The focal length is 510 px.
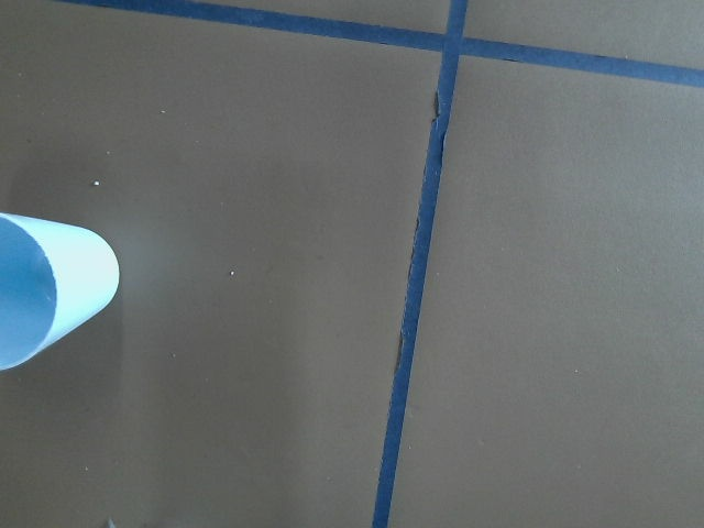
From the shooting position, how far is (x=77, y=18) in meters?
0.308

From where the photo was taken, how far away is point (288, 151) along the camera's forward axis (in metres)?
0.315

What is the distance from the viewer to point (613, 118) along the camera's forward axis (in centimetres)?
31.1

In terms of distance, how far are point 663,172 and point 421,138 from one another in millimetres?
151

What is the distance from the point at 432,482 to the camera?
33.5cm

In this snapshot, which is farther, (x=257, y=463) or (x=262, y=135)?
(x=257, y=463)

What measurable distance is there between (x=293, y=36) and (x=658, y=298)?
0.280m

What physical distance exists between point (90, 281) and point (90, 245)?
27 millimetres

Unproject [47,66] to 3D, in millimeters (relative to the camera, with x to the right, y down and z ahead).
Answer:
(-188, -120, 311)

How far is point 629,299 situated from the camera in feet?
1.055

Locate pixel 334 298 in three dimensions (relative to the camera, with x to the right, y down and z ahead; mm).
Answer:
(-12, 23, 324)

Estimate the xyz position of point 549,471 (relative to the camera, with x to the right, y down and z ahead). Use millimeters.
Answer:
(129, 137, 333)

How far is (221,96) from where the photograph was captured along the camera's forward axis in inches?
12.28

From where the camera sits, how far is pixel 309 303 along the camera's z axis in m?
0.324

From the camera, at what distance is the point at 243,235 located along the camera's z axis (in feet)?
1.051

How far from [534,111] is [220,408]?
0.894 ft

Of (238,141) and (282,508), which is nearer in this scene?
(238,141)

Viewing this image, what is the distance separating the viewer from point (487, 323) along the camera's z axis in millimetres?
324

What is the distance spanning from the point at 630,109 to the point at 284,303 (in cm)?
24.5

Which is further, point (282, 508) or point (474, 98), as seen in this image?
point (282, 508)

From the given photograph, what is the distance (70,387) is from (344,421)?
180 mm
